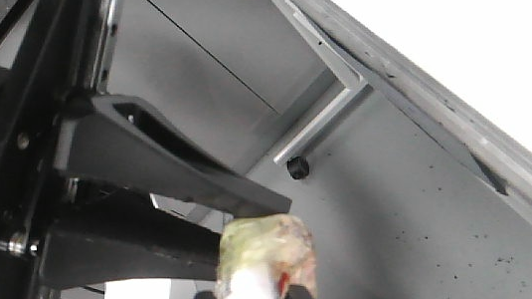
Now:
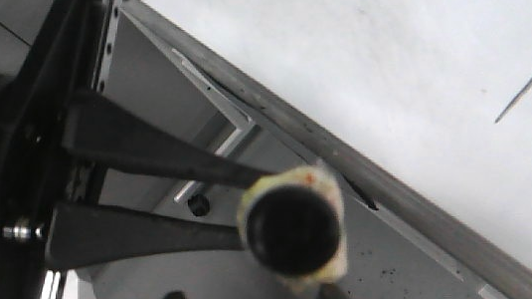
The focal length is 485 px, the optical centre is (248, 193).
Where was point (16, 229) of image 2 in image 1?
moved
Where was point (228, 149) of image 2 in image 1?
[332, 111]
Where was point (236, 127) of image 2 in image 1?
[345, 86]
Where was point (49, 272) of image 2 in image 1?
moved
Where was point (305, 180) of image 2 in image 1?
moved
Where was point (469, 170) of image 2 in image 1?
out of view
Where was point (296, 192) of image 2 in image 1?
moved
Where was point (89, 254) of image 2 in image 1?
moved
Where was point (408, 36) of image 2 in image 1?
out of view
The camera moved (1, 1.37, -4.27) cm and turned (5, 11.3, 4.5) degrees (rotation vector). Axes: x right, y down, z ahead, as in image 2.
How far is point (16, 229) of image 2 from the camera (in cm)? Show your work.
Same point in image 1: it moved, so can't triangulate
Depth ≈ 16.3 cm
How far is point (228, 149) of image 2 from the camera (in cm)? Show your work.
Same point in image 1: (332, 111)
Lens distortion: small
With the camera's turn undone = (332, 111) rotated by (-5, -11.3, -4.5) degrees = (230, 152)
Parallax in y = 152 - 149 = 3 px, too small to triangulate
Depth ≈ 139.3 cm
